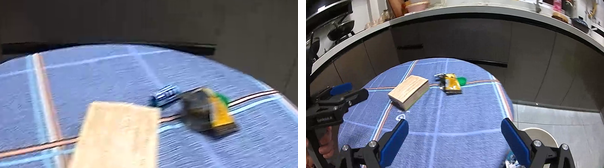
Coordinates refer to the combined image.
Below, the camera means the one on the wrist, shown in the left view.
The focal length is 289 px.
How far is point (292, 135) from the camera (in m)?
0.319
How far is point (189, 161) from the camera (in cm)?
28.7
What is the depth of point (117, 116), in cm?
28.8
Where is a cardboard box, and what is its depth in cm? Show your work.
Pixel: (117, 153)
Endpoints: (75, 148), (157, 161)
Size in the image = √((157 - 75)² + (161 - 148)²) = 83 px
Real size ≈ 7.4 cm
Distance from the camera = focal length × real size / size in the image = 289 × 7.4 / 83 = 25.8 cm
